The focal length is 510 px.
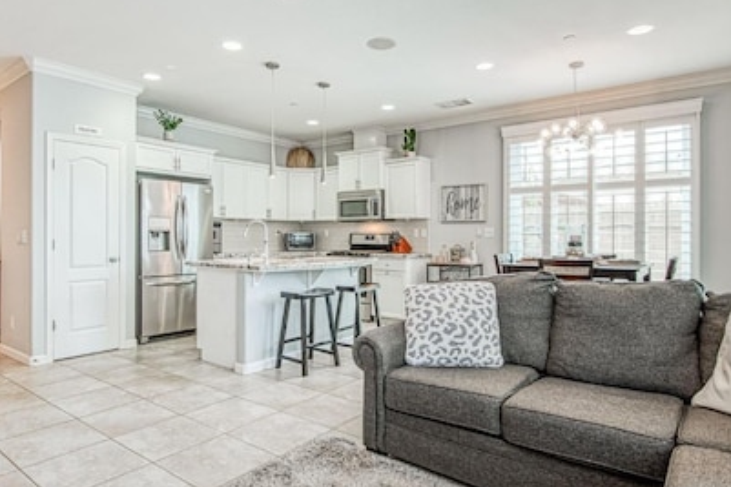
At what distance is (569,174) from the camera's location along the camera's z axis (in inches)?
237

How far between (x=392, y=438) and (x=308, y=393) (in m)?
1.26

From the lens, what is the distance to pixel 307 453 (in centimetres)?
273

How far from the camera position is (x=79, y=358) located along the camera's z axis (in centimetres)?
468

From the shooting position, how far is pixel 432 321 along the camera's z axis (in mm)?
2795

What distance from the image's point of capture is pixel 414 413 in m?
2.57

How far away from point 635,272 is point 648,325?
7.13 feet

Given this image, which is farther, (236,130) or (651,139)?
(236,130)

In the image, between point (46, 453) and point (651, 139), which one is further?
point (651, 139)

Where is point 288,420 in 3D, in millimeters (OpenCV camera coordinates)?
(-495, 1119, 3222)

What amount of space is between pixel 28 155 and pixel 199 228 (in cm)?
190

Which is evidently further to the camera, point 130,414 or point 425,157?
point 425,157

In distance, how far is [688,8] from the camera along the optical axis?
3.63m

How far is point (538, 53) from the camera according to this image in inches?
176

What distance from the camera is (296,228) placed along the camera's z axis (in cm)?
853

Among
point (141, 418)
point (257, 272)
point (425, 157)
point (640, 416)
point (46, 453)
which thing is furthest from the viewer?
point (425, 157)

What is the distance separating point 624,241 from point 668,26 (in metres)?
2.44

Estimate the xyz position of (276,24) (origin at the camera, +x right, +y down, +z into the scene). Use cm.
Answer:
(-67, -163, 372)

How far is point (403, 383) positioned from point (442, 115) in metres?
4.86

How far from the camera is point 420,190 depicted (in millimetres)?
7018

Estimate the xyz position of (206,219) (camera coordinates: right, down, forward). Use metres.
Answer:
(-1.90, -0.29, 5.95)

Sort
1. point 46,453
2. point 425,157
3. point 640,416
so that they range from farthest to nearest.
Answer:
1. point 425,157
2. point 46,453
3. point 640,416

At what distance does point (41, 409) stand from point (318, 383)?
1.93 metres
